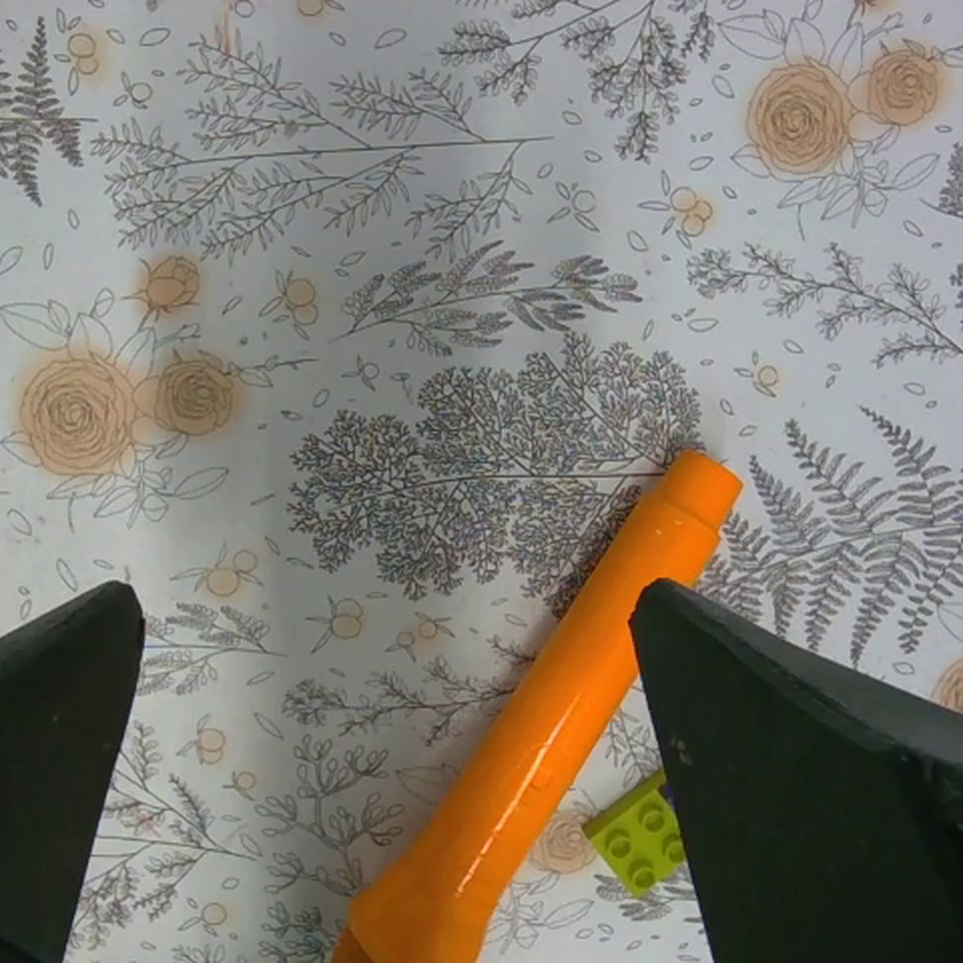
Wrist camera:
Input: After a 20 mm push forward along its pointing axis, is the end effector still shy of the small green brick @ column 634, row 831? Yes or no?
Output: Yes
Input: The orange stick @ column 422, row 911, left of the hand or right of it?
Output: Right
Input: Quick one: is the small green brick @ column 634, row 831 leftward of the tool tip? Yes or no?
Output: No
Input: How far is the orange stick @ column 422, row 911 from me, looking through this camera? A rough figure will do.
Output: 298 mm
